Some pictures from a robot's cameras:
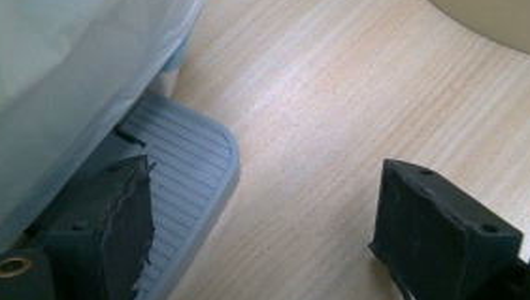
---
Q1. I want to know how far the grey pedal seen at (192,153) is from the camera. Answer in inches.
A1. 4.7 inches.

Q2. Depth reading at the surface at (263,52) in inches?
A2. 6.0 inches.

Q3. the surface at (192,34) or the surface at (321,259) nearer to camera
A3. The surface at (321,259).

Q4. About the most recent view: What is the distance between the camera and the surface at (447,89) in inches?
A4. 5.4 inches.

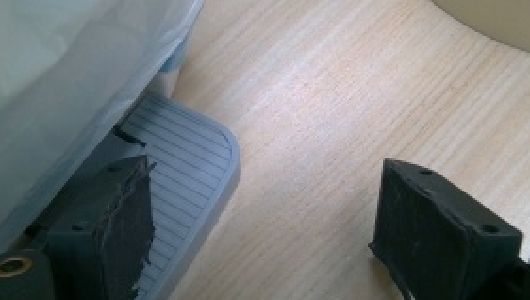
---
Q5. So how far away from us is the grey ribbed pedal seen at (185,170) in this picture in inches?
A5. 4.6 inches.

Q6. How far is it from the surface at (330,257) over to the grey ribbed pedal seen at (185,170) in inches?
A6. 1.8 inches.

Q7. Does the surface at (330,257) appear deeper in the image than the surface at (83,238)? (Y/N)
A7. Y.

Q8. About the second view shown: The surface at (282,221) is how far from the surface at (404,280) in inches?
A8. 1.6 inches.

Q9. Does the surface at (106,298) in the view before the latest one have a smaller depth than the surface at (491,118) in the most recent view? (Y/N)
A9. Y.

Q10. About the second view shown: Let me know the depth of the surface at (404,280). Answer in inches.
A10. 3.3 inches.

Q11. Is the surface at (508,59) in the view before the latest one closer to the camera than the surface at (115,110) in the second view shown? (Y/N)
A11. N.

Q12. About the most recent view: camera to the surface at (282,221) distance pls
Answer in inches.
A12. 4.6 inches.

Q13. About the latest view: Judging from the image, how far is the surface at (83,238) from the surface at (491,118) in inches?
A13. 4.8 inches.

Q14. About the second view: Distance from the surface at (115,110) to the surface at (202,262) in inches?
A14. 1.9 inches.

